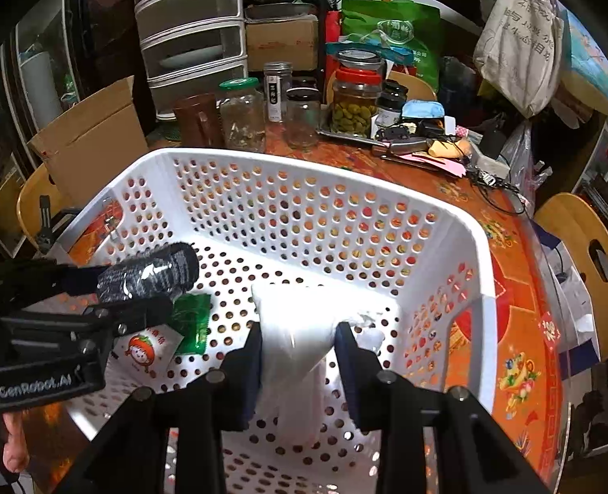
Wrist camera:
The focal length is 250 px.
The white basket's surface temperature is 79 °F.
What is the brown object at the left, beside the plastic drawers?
It is an open cardboard box.
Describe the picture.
Black robot grippers reach into a white perforated basket holding a few packets, on a cluttered table with an orange patterned cover and jars behind.
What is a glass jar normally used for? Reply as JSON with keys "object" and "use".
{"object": "glass jar", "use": "storing food or other small items"}
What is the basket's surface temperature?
The basket's surface temperature is 79 °F.
Need the farther of the spot at (123, 127) and the green packet @ (193, 319) from the camera.
the spot at (123, 127)
Okay, the spot at (163, 147) versus the spot at (114, 107): which one's closer to the camera?
the spot at (114, 107)
Quick check: how far is the white perforated basket @ (480, 246) from the white soft packet @ (298, 331)? Write numbers in words.
one hundred twenty millimetres
